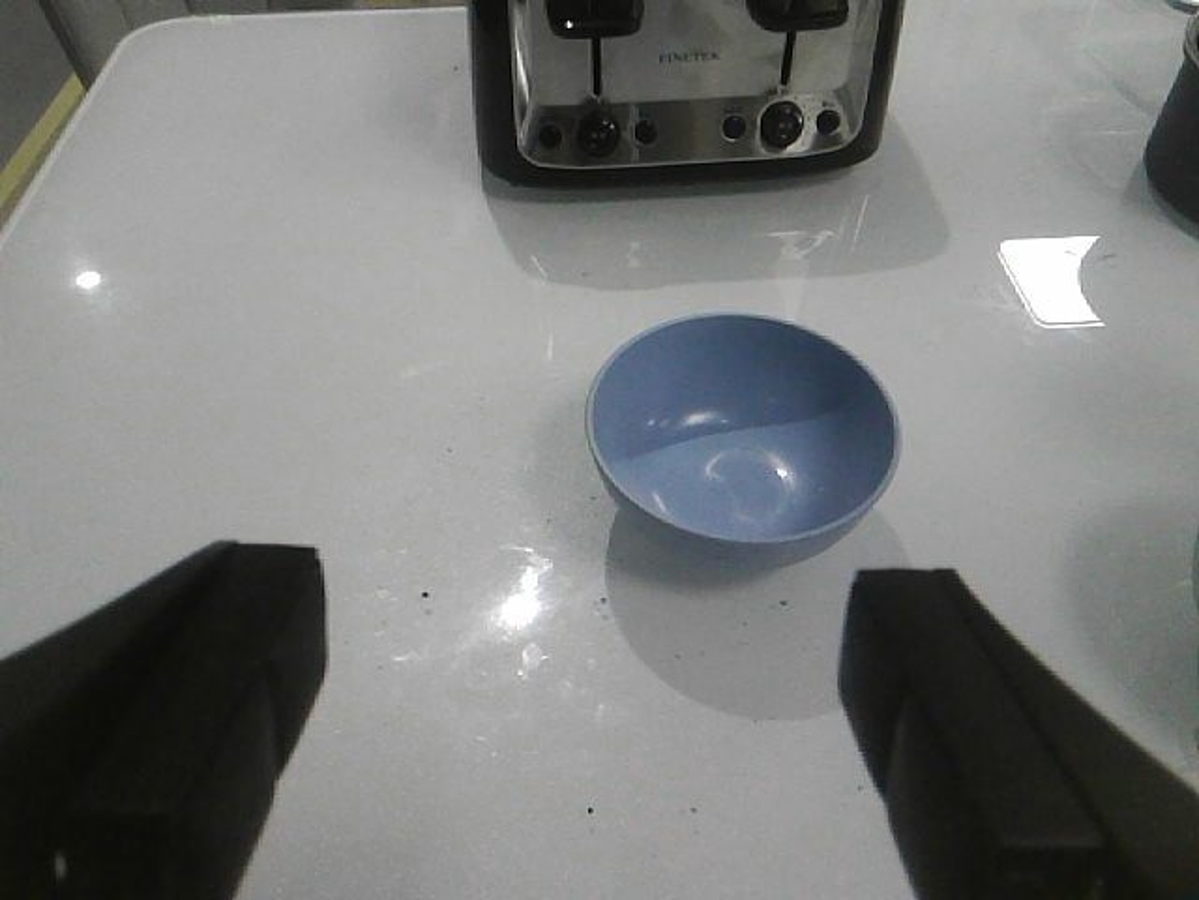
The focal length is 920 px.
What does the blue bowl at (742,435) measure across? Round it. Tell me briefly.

My estimate is 13 cm.

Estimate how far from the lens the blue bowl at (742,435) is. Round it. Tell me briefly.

The blue bowl at (742,435) sits about 45 cm away.

